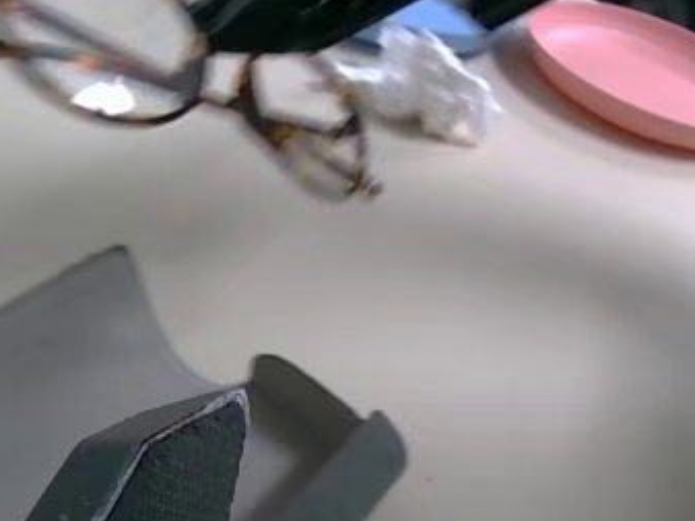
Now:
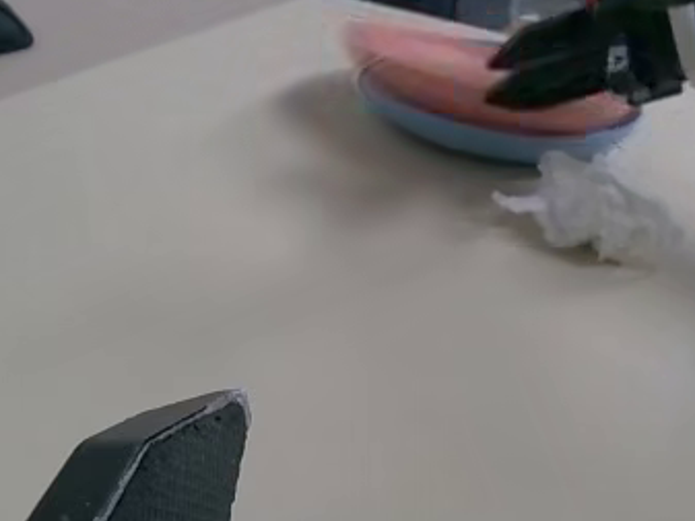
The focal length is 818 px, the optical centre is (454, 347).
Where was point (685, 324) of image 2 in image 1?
[490, 197]
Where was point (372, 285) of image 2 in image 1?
[202, 130]
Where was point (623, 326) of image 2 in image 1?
[433, 192]
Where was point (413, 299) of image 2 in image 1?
[239, 147]
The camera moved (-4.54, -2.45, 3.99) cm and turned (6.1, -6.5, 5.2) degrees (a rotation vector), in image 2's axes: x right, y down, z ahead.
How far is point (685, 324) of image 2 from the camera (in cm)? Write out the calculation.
Same point in image 1: (490, 197)
Lens distortion: small
With the camera's turn undone = (490, 197) rotated by (-6.1, 6.5, -5.2) degrees = (573, 278)
Shift in x = 573 - 685 = -112 px
Pixels from centre = 573 - 454 = 119 px
Depth = (focal length * move right - pixels from centre * move ahead) / shift = (818 * (-4.54) - 119 * 3.99) / (-112) = (-3713.72 - 474.81) / (-112) = -4188.53 / (-112) = 37.4 cm
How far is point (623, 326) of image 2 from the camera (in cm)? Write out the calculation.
Same point in image 1: (433, 192)
Lens distortion: small
With the camera's turn undone = (433, 192) rotated by (-6.1, 6.5, -5.2) degrees = (516, 279)
Shift in x = 516 - 623 = -107 px
Pixels from centre = 516 - 454 = 62 px
Depth = (focal length * move right - pixels from centre * move ahead) / shift = (818 * (-4.54) - 62 * 3.99) / (-107) = (-3713.72 - 247.38) / (-107) = -3961.1 / (-107) = 37.0 cm
